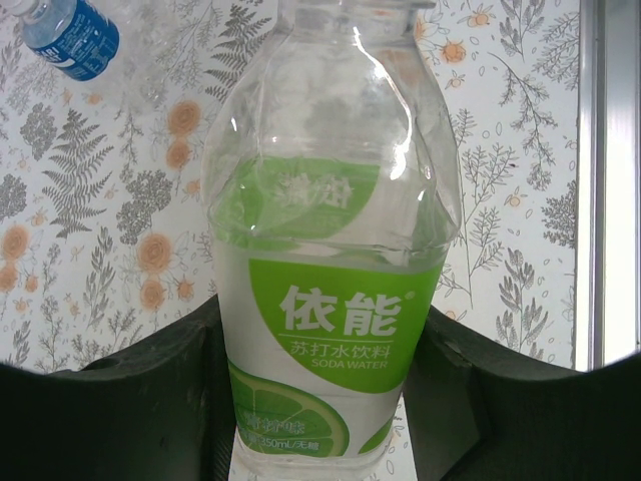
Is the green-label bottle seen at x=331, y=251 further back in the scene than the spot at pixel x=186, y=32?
No.
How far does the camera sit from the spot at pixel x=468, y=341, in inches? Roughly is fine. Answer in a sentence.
The distance between the lens and the spot at pixel x=468, y=341 is 3 inches.
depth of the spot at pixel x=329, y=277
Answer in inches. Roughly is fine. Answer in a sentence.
From the lens, the spot at pixel x=329, y=277 is about 3 inches away.
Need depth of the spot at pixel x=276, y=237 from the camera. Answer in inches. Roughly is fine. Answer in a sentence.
In this image, the depth of the spot at pixel x=276, y=237 is roughly 3 inches.
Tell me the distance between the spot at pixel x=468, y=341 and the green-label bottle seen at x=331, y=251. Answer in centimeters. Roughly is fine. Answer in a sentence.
Going straight from the spot at pixel x=468, y=341 to the green-label bottle seen at x=331, y=251 covers 4 centimeters.
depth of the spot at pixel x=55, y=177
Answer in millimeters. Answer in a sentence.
The spot at pixel x=55, y=177 appears at a camera distance of 454 millimeters.
